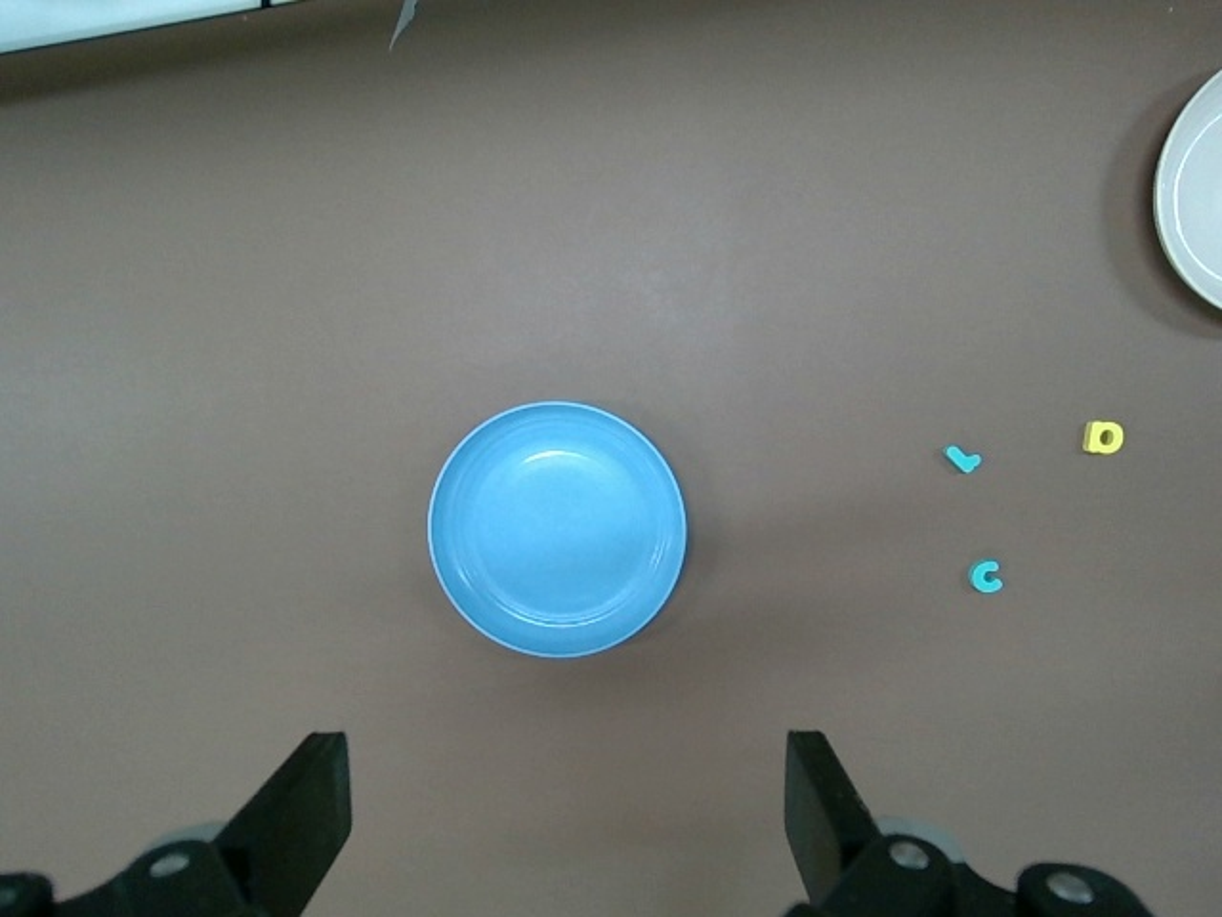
Input: Give your best guess for how wide the blue plate is. (in cm) Return JSON.
Output: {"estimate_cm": 19.6}
